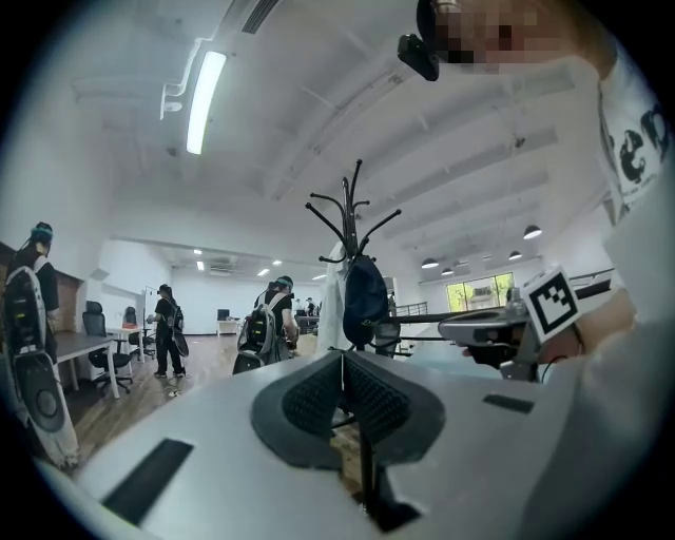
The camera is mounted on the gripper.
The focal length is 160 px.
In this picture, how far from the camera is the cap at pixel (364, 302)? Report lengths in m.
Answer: 0.46 meters.
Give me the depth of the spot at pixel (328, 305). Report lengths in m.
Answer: 0.74 meters.
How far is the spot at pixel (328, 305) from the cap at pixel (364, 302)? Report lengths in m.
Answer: 0.31 meters.
